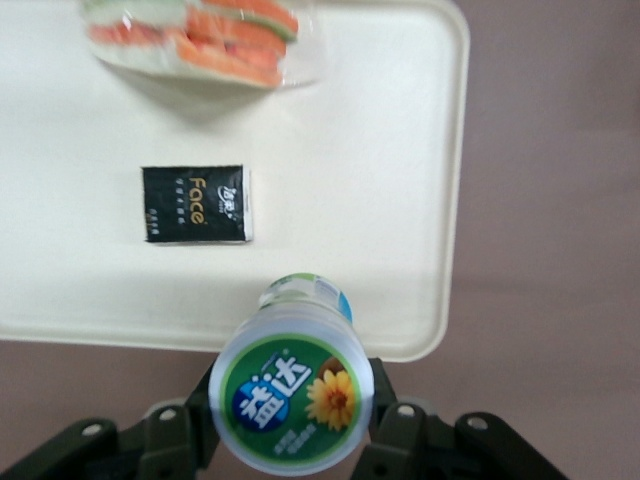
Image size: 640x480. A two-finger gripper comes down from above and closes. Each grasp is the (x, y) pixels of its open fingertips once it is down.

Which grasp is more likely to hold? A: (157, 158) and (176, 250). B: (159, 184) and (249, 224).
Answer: A

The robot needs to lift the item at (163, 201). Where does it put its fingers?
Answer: [[202, 153], [205, 253]]

